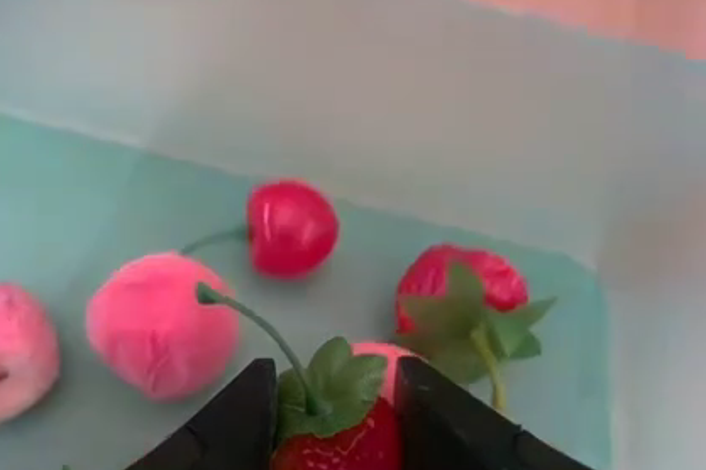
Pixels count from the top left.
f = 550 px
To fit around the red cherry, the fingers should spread 23 mm.
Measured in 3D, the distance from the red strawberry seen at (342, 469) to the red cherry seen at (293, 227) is 62 mm.
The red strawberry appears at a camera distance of 86 mm.
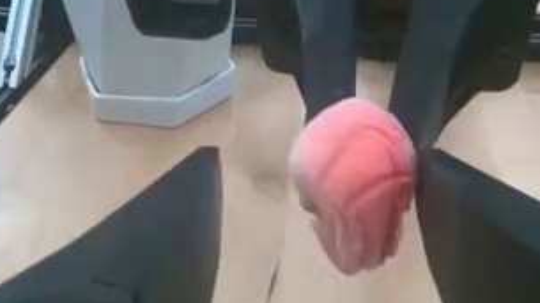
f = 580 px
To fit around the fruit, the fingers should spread 23 mm.
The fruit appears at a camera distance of 105 mm.
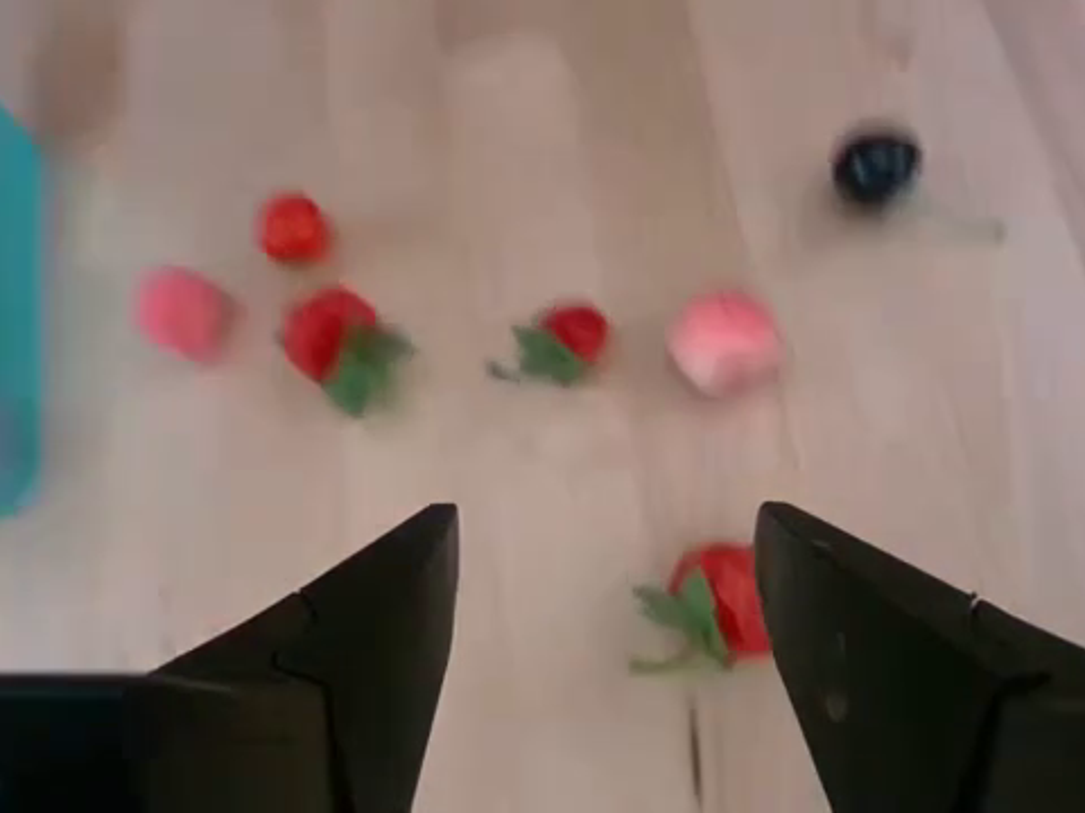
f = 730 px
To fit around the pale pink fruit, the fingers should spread 30 mm.
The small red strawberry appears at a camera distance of 219 mm.
